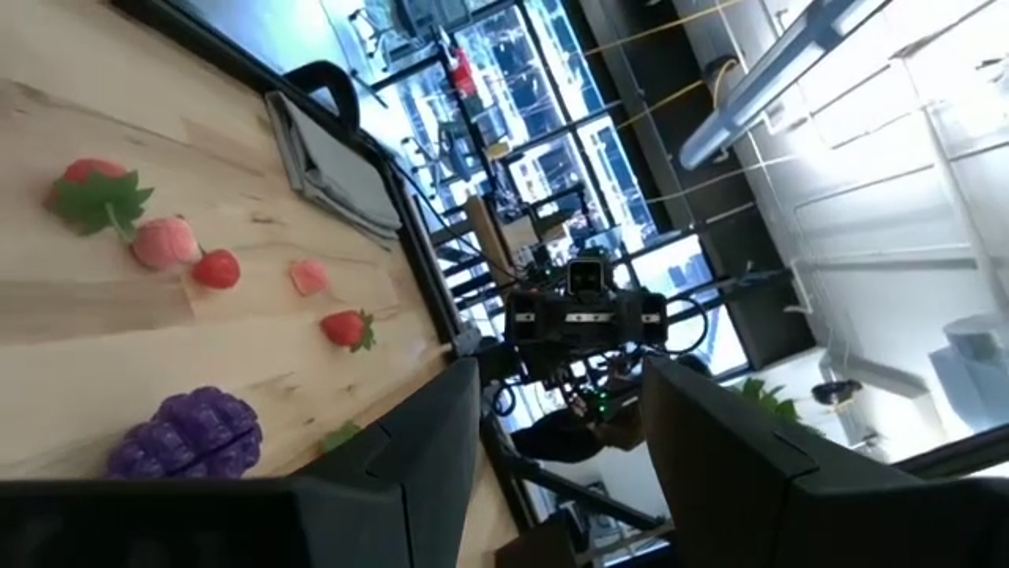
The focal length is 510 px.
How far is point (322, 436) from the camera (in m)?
0.373
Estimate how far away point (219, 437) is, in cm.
22.1
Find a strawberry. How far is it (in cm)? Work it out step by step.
Position in the image: (344, 325)
Edge pixels: (325, 334), (372, 328)
Size in pixels = √((372 - 325)² + (334 - 328)²) = 47 px
Actual size ≈ 3.9 cm
Depth = focal length · actual size / size in pixels = 510 · 3.9 / 47 = 42.3 cm
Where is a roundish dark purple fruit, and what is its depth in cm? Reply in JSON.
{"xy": [197, 440], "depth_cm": 21.5}
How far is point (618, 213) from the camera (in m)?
4.497
